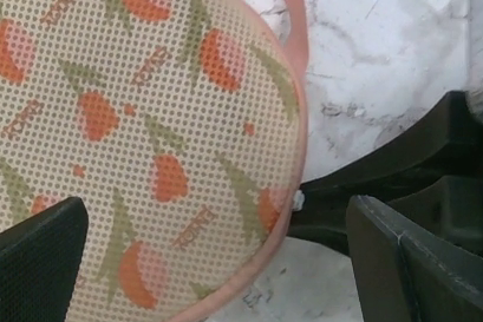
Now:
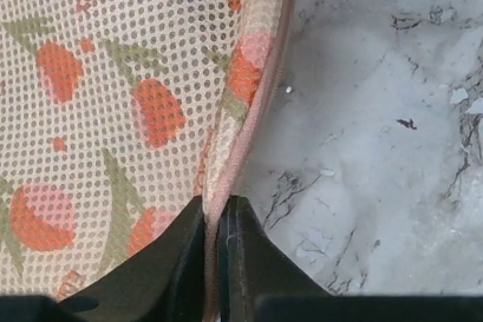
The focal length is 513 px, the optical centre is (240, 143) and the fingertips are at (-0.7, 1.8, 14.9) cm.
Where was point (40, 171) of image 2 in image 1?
[58, 187]
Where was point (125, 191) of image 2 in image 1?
[123, 223]
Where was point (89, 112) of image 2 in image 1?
[111, 157]
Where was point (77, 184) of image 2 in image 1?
[86, 206]
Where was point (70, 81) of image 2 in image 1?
[103, 128]
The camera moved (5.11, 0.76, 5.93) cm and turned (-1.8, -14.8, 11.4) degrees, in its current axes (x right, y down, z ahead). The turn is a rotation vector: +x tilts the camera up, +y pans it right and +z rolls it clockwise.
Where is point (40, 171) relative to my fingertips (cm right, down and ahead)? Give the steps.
Match in image 1: (58, 187)
Lens distortion: small
Without the rotation = (58, 187) rotated by (1.8, 14.8, -11.4) degrees = (207, 189)
Disparity in x = 207 - 40 = 167 px
Pixels from centre = 207 - 240 = -33 px
Depth = (focal length × move right - pixels from centre × move ahead) / disparity = (513 × 5.11 - (-33) × 5.93) / 167 = (2621.43 - (-195.69)) / 167 = 2817.12 / 167 = 16.9 cm
Right of the camera = (x - centre x) × depth / focal length = (40 - 240) × 16.9 / 513 = -6.6 cm
Down from the camera = (y - centre y) × depth / focal length = (171 - 143) × 16.9 / 513 = 0.9 cm
From the fingertips = (right, down, depth) - fingertips = (-6.6, 0.9, 16.9) - (-0.7, 1.8, 14.9) = (-5.9, -0.9, 2.0) cm
Between the fingers? no
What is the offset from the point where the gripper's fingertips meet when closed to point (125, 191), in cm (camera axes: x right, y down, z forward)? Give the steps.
Match in image 1: (123, 223)
Lens distortion: small
Without the rotation = (123, 223) rotated by (1.8, 14.8, -11.4) degrees = (273, 213)
Disparity in x = 273 - 125 = 148 px
Pixels from centre = 273 - 240 = 33 px
Depth = (focal length × move right - pixels from centre × move ahead) / disparity = (513 × 5.11 - 33 × 5.93) / 148 = (2621.43 - 195.69) / 148 = 2425.74 / 148 = 16.4 cm
Right of the camera = (x - centre x) × depth / focal length = (125 - 240) × 16.4 / 513 = -3.7 cm
Down from the camera = (y - centre y) × depth / focal length = (191 - 143) × 16.4 / 513 = 1.5 cm
From the fingertips = (right, down, depth) - fingertips = (-3.7, 1.5, 16.4) - (-0.7, 1.8, 14.9) = (-3.0, -0.3, 1.5) cm
Between the fingers? maybe
